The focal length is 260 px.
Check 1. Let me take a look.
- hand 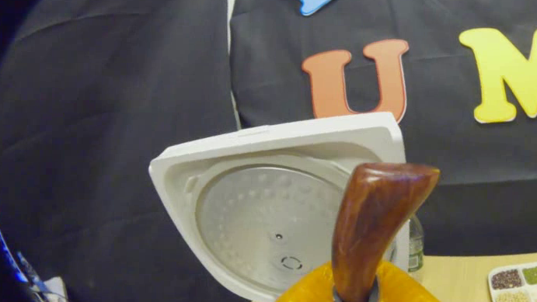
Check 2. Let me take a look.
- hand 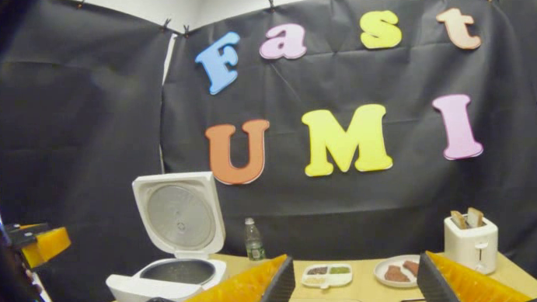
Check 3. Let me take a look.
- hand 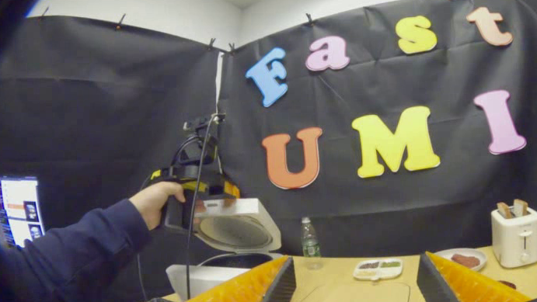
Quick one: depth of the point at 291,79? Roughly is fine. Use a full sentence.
From where the picture was taken, the point at 291,79 is about 1284 millimetres away.

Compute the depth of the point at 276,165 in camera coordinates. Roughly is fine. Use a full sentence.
The distance between the lens and the point at 276,165 is 1203 millimetres.

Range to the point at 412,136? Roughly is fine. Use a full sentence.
The camera sees the point at 412,136 at a depth of 903 millimetres.

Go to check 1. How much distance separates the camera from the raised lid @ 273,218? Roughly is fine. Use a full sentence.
The depth at the raised lid @ 273,218 is 203 millimetres.

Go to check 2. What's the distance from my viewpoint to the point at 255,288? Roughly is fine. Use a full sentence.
Looking through the camera, the point at 255,288 is about 113 millimetres away.

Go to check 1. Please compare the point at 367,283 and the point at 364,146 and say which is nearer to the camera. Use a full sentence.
When the point at 367,283 and the point at 364,146 are compared by distance to the camera, the closer is the point at 367,283.

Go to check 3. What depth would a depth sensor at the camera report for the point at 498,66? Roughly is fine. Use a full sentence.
The photo places the point at 498,66 at a depth of 687 millimetres.

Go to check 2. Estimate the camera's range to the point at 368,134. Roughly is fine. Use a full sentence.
The depth of the point at 368,134 is 941 millimetres.

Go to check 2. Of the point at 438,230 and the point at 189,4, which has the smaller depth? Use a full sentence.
Between the point at 438,230 and the point at 189,4, the one closer to the camera is the point at 438,230.

